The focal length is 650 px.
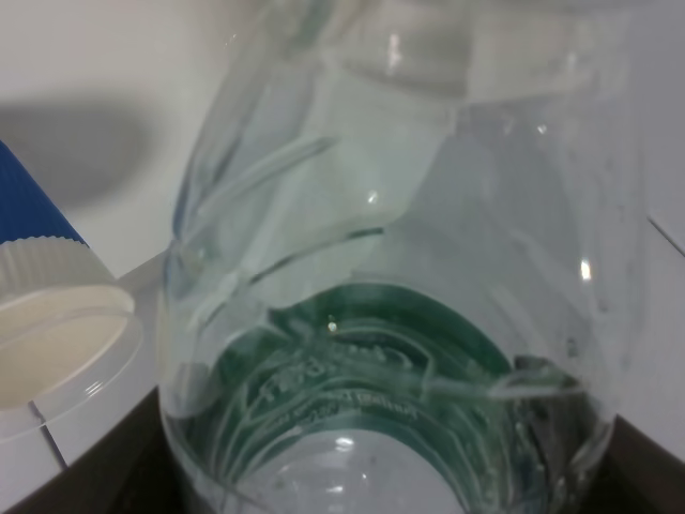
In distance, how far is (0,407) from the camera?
189 mm

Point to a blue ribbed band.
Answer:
(55, 343)

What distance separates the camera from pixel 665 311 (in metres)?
0.402

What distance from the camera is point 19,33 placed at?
0.671 ft

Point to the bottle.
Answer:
(396,268)

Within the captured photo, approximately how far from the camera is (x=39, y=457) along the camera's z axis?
1.284 ft

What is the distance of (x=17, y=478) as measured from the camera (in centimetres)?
38.7

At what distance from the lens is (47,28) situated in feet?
0.682

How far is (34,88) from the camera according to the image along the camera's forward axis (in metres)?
0.224

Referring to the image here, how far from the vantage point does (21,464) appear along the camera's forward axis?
0.388m
